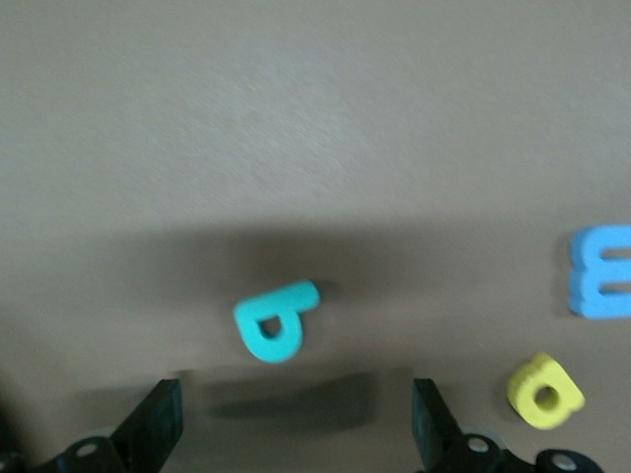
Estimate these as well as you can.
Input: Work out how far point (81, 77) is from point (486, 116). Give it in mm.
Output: approximately 151 millimeters
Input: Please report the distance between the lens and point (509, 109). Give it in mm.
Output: approximately 152 millimeters
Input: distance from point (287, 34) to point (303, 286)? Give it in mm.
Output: approximately 94 millimeters
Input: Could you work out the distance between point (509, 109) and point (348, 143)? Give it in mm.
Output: approximately 65 millimeters
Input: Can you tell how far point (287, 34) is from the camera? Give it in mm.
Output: approximately 146 millimeters
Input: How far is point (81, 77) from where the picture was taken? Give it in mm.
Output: approximately 144 millimeters
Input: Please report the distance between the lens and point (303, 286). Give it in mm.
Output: approximately 152 millimeters
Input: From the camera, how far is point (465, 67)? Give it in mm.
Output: approximately 150 millimeters
